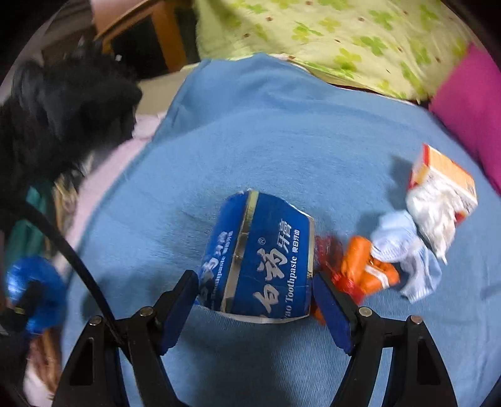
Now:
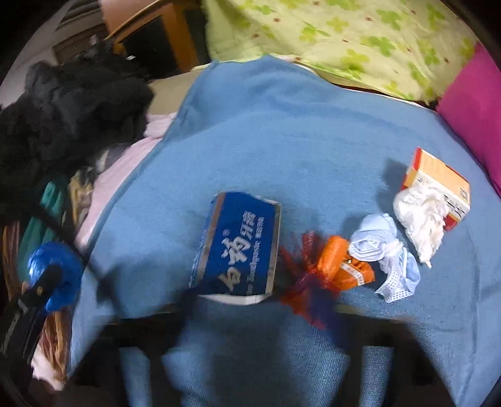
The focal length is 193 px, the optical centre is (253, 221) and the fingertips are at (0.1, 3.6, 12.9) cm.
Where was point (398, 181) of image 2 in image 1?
[405, 178]
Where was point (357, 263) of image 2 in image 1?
[380, 264]
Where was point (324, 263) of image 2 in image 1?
[349, 267]
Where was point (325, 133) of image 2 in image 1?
[326, 130]
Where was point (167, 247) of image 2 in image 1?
[163, 256]
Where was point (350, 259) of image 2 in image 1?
[372, 260]
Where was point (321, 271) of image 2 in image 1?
[346, 276]
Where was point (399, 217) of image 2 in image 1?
[413, 214]
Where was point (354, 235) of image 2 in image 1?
[374, 235]
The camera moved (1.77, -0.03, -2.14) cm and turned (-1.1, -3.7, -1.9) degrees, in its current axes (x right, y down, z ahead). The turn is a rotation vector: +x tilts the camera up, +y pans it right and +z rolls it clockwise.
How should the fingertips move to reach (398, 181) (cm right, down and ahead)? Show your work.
In image 1: (405, 178)
Lens distortion: too large to triangulate
Depth ≈ 18.1 cm
Right of the camera ≈ 17.6 cm
Down from the camera ≈ -4.8 cm
From the fingertips = (right, down, depth) − fingertips = (17.6, -4.8, 18.1) − (0.1, 3.6, 12.9) = (17.5, -8.4, 5.2) cm
Would the fingertips close on that exact spot? no
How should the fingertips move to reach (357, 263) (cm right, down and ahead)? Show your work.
In image 1: (380, 264)
Lens distortion: too large to triangulate
Depth ≈ 13.5 cm
Right of the camera ≈ 8.3 cm
Down from the camera ≈ 3.3 cm
From the fingertips = (right, down, depth) − fingertips = (8.3, 3.3, 13.5) − (0.1, 3.6, 12.9) = (8.2, -0.3, 0.6) cm
Would the fingertips close on that exact spot? no
